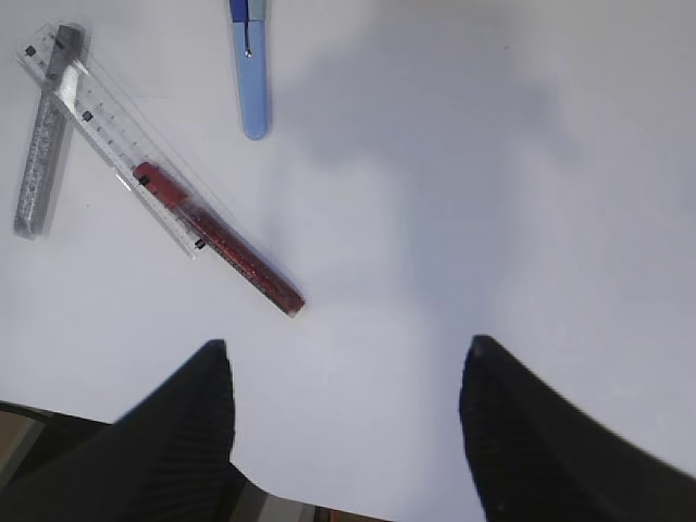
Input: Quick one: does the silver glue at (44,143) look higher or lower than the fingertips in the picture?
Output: In the picture, the silver glue at (44,143) appears higher than the fingertips.
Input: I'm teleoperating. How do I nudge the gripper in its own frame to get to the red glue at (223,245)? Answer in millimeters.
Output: The fingertips will meet the red glue at (223,245) after a gripper-frame move of 70 mm to the left, 63 mm down and 196 mm forward.
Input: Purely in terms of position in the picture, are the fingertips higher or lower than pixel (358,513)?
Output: In the picture, the fingertips appear higher than pixel (358,513).
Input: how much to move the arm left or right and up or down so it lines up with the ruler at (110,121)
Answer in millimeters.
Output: 139 mm to the left and 4 mm up, then it's aligned.
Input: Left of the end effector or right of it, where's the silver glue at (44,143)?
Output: Confirmed: left.
